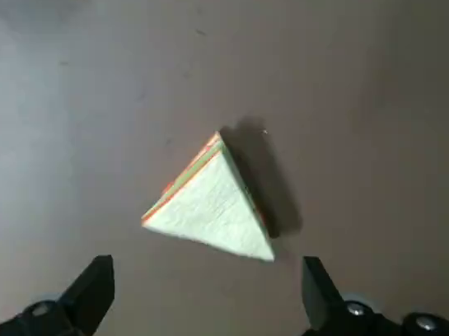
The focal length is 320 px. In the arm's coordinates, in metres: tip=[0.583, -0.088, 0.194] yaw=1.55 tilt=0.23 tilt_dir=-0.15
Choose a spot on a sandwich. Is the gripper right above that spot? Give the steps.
Sandwich: pixel (210, 201)
Going straight down, the gripper lands at: (223, 153)
Offset right in the image ≈ -0.013 m
Offset up in the image ≈ -0.047 m
Image right, in the arm's axes = (cos(yaw), sin(yaw)) = (cos(1.55), sin(1.55)) = (0.021, 1.000)
Image up, in the arm's axes = (-sin(yaw), cos(yaw)) = (-1.000, 0.021)
Move = offset right × image right + offset up × image up = -0.013 × (0.021, 1.000) + (-0.047) × (-1.000, 0.021) = (0.047, -0.014) m
Goal = tip + move = (0.583, -0.088) + (0.047, -0.014) = (0.630, -0.102) m
Length of the move = √(0.047² + (-0.014)²) = 0.049 m
Lined up (within 0.02 m)? 0.049 ≥ 0.02, so no
